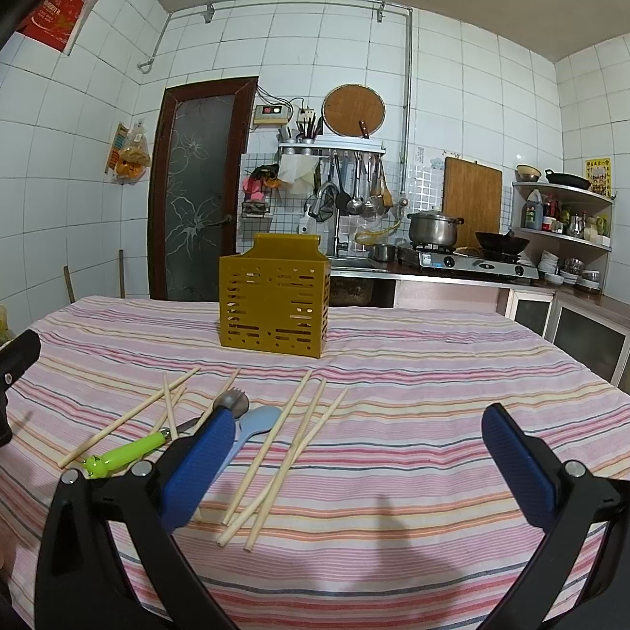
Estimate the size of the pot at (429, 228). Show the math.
Actual span ≈ 23.4 cm
Edges: (409, 227), (457, 231)
Apparent span = √((457 - 409)² + (231 - 227)²) = 48 px
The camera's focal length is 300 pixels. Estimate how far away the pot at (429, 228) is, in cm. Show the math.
Depth = focal length × actual span / apparent span = 300 × 23.4 / 48 = 146.2 cm
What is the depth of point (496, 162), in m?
1.661
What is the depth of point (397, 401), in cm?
30.8
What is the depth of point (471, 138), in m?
1.596
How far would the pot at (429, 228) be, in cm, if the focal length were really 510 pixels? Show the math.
Depth = focal length × actual span / apparent span = 510 × 23.4 / 48 = 248.6 cm
